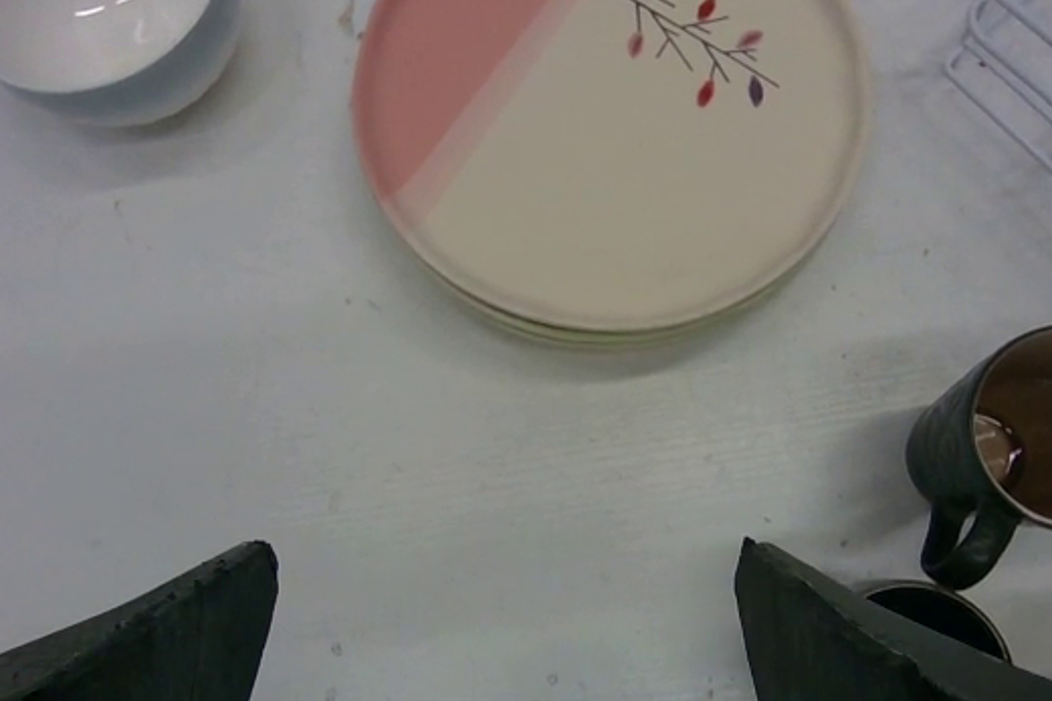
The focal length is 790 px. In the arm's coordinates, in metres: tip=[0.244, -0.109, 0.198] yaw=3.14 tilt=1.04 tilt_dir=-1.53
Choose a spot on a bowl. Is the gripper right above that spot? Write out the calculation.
Bowl: at (99, 49)
Spot straight below the gripper: (546, 613)
Gap right in the image ≈ -0.195 m
Gap up in the image ≈ 0.245 m
Image right, in the arm's axes = (cos(yaw), sin(yaw)) = (cos(3.14), sin(3.14)) = (-1.000, 0.002)
Image up, in the arm's axes = (-sin(yaw), cos(yaw)) = (-0.002, -1.000)
Move = gap right × image right + gap up × image up = -0.195 × (-1.000, 0.002) + 0.245 × (-0.002, -1.000) = (0.195, -0.245) m
New position = tip + move = (0.244, -0.109) + (0.195, -0.245) = (0.439, -0.354) m
Distance to move = √(0.195² + (-0.245)²) = 0.313 m
Lined up (within 0.02 m)? 0.313 ≥ 0.02, so no
